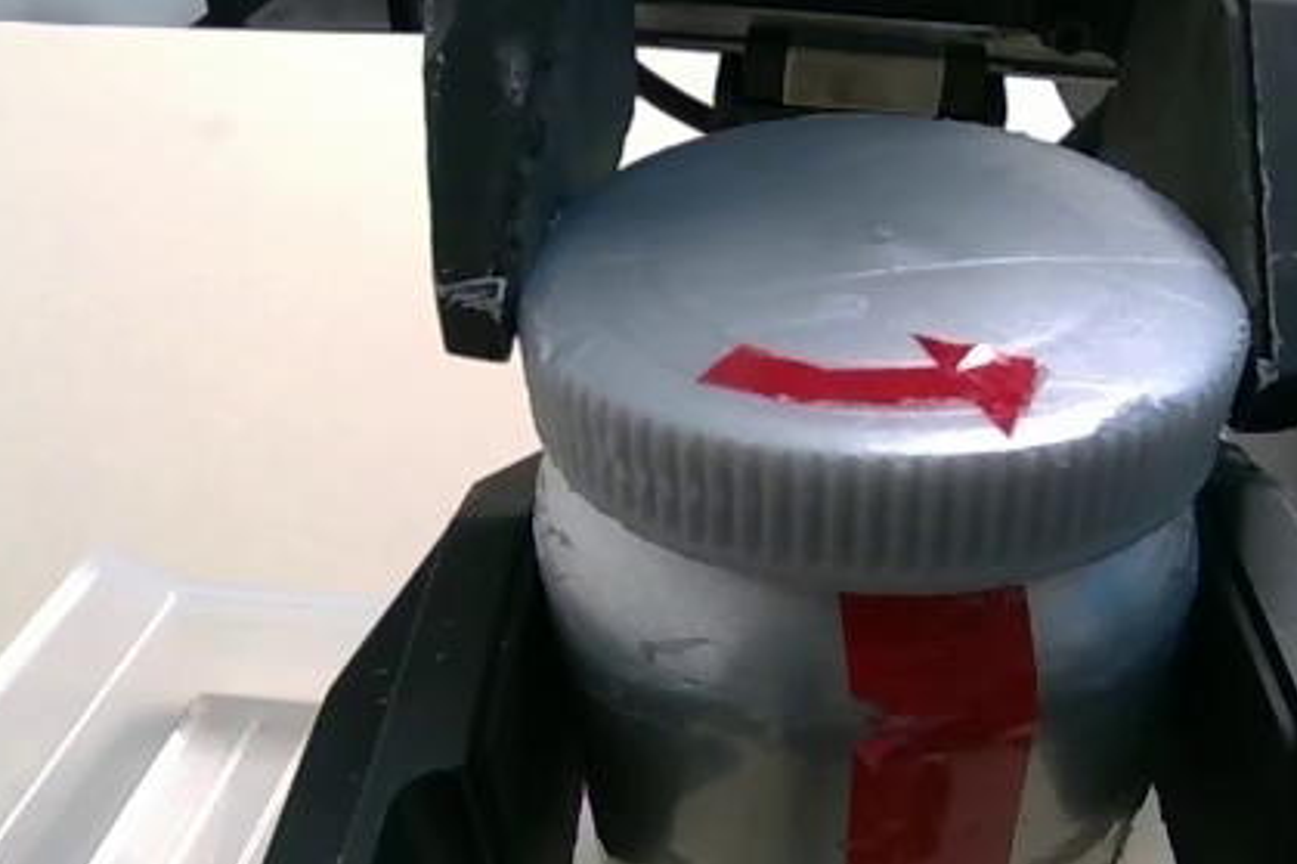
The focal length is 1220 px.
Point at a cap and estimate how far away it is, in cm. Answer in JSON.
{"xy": [843, 354], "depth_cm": 8.9}
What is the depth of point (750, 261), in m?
0.10
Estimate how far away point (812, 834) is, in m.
0.10
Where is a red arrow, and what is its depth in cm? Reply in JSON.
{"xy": [989, 379], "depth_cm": 8.7}
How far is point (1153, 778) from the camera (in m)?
0.11
